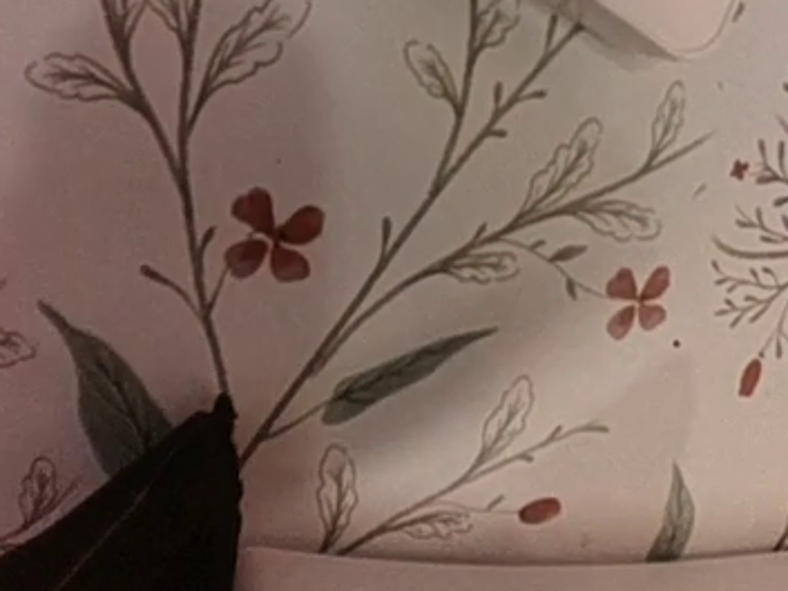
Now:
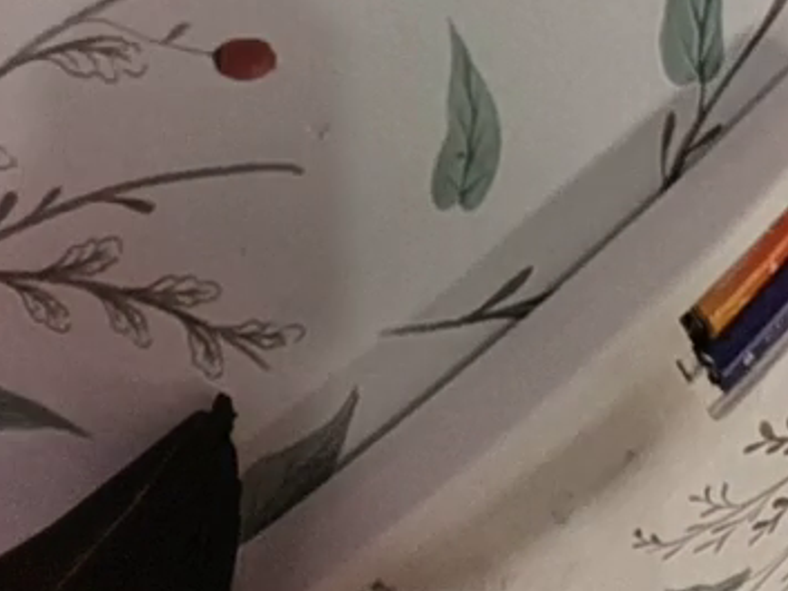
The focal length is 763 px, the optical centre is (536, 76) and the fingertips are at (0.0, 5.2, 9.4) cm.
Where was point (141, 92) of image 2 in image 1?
[465, 541]
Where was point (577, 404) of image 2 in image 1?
out of view
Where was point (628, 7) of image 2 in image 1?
[786, 422]
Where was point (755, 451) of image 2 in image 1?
out of view
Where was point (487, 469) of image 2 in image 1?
out of view
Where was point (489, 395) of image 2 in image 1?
out of view
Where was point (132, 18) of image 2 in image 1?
[464, 498]
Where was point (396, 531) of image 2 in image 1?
out of view
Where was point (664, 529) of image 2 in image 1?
out of view
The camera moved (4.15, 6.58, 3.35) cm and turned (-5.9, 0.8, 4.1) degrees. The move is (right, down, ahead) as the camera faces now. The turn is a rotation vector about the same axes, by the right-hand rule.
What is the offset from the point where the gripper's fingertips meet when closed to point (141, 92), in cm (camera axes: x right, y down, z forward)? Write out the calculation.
In image 1: (465, 541)
Lens distortion: too large to triangulate
Depth ~ 8.7 cm
Right of the camera ~ -5.0 cm
Down from the camera ~ 0.2 cm
From the fingertips = (right, down, depth) - fingertips = (-5.0, 0.2, 8.7) - (0.0, 5.2, 9.4) = (-5.0, -5.0, -0.7) cm
Between the fingers? no
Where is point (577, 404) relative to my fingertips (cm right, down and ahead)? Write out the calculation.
In image 1: out of view, so can't triangulate
Depth ~ 10.0 cm
Right of the camera ~ 0.6 cm
Down from the camera ~ 4.6 cm
From the fingertips = (right, down, depth) - fingertips = (0.6, 4.6, 10.0) - (0.0, 5.2, 9.4) = (0.6, -0.6, 0.6) cm
Between the fingers? maybe
